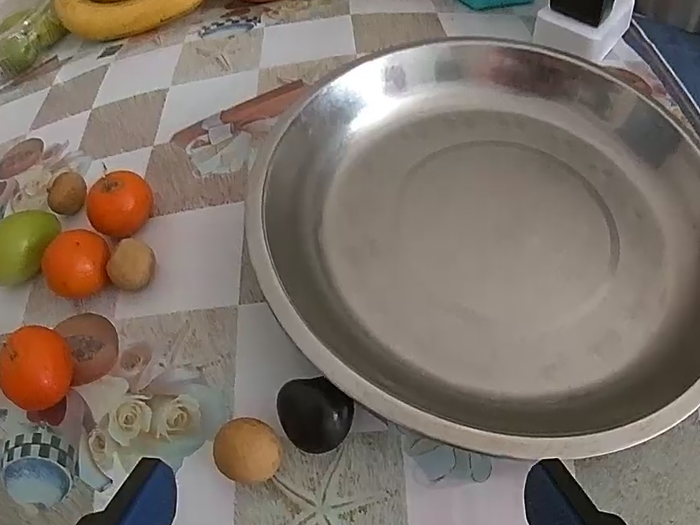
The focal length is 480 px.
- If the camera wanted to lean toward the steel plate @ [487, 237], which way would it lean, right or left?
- right
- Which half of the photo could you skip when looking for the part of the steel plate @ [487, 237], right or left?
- left
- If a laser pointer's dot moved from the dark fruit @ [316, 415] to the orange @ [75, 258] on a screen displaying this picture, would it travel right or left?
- left
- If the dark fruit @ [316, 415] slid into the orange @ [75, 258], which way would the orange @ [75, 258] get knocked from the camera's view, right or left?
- left
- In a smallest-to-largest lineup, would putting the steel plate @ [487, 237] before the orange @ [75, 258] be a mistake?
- yes
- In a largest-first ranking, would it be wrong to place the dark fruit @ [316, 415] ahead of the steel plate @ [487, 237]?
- yes
